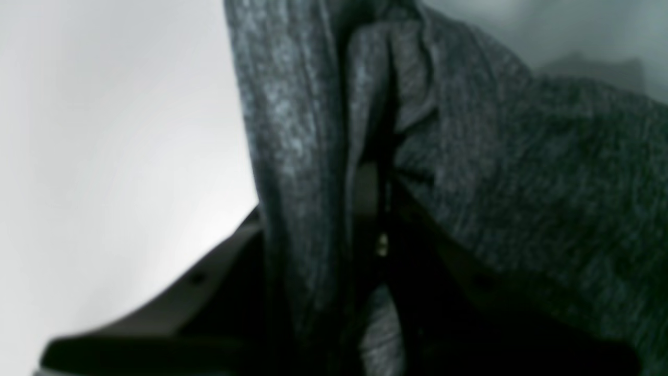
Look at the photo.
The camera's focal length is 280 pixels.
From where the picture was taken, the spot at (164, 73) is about 12.3 cm away.
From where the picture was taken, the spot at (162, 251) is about 14.9 cm away.
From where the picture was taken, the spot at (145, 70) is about 12.3 cm away.
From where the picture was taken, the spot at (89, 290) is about 16.1 cm away.
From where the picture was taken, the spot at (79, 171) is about 14.0 cm away.
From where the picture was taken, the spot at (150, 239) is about 14.8 cm away.
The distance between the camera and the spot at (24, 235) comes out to 15.3 cm.
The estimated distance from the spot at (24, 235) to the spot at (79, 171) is 5.8 cm.
